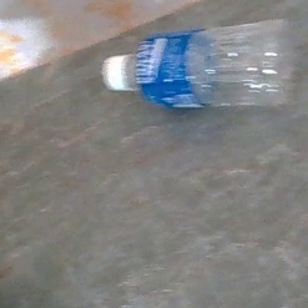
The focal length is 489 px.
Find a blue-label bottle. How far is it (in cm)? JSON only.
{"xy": [203, 64], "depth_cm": 38.3}
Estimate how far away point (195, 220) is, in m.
0.380
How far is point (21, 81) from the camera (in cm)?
55.4
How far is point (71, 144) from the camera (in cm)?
47.3
